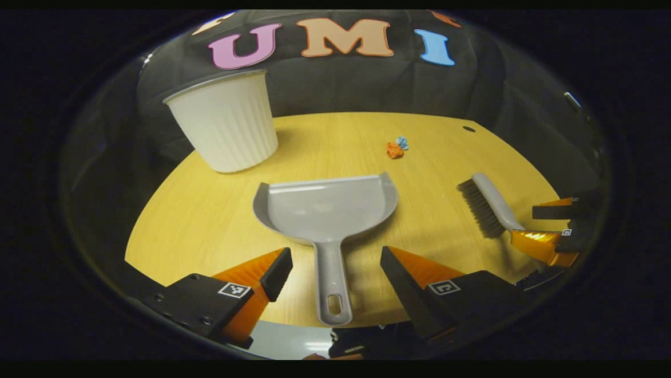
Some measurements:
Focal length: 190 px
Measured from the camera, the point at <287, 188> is 23.1 cm away.
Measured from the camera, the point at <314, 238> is 18.2 cm away.
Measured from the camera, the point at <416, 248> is 17.0 cm away.
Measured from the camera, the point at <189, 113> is 16.8 cm away.
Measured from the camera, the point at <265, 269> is 9.9 cm away.
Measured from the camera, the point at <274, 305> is 13.1 cm away.
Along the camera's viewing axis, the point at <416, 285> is 7.7 cm out.
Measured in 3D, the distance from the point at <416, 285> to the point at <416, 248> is 10.4 cm.
